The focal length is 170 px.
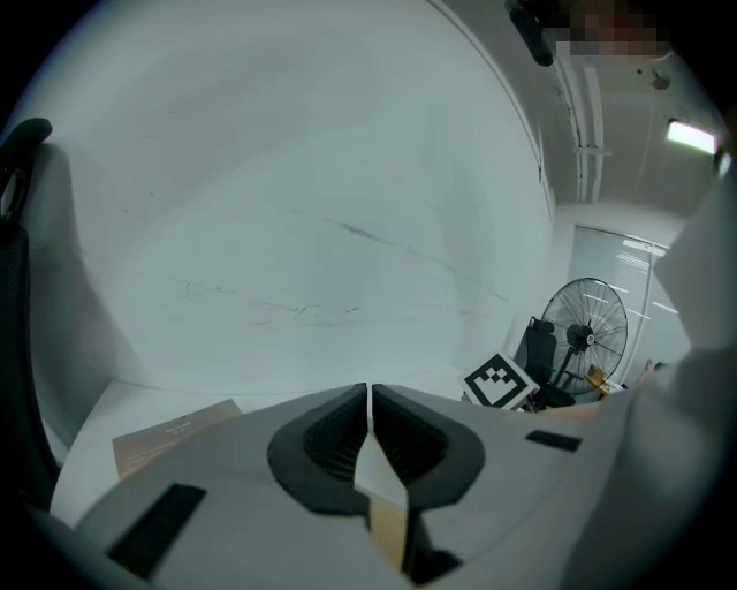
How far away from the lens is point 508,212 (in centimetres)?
55.2

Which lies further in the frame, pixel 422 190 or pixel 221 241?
pixel 422 190

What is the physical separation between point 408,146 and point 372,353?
0.42 m

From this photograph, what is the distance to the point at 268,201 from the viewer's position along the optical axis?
19.7 centimetres

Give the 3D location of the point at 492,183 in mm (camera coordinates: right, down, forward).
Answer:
(409, -366, 445)

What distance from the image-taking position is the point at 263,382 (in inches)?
10.17

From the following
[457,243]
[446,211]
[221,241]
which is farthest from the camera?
[457,243]

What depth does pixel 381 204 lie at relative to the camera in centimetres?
28.1

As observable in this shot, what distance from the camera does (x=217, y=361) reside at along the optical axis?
212mm

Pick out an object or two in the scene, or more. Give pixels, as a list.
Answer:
- standing fan (589, 330)
- card (174, 432)

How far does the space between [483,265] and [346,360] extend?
1.694ft

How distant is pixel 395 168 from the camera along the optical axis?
0.894 feet

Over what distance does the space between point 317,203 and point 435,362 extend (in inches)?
20.98

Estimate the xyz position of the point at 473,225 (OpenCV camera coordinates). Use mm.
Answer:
(301, -198, 434)

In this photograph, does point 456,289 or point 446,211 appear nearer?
point 446,211

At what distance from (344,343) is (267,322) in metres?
0.14

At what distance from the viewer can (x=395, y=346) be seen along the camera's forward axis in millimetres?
391

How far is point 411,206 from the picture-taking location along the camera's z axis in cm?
31.2
